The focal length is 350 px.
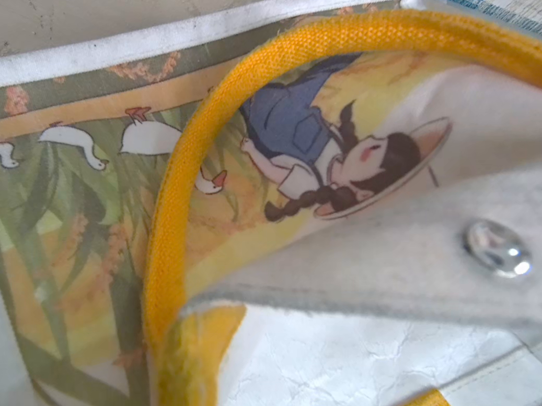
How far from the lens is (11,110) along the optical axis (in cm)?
20.0

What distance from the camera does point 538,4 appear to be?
0.604 metres

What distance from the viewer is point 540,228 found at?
0.229 feet

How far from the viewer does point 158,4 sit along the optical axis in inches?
13.54

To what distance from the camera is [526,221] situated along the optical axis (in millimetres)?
70

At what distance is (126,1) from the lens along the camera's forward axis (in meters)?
0.329

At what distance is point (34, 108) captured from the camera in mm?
204
